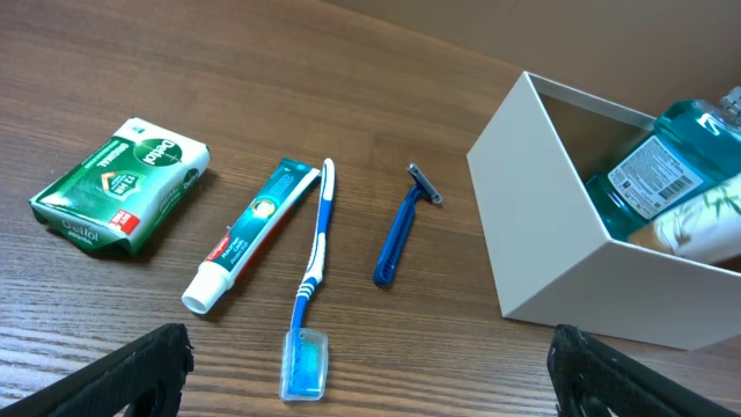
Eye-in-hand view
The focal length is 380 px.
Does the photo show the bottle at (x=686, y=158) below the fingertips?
no
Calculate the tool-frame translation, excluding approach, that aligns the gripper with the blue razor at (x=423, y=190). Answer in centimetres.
right: 4.5 cm / down: 5.8 cm
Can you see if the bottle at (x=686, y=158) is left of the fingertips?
no
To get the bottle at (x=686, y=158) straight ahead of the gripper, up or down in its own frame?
down
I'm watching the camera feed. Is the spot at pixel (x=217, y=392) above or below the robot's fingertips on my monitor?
below
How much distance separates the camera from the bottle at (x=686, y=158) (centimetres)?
roughly 31.9 cm
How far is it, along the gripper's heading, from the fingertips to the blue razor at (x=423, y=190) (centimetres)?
roughly 23.4 cm
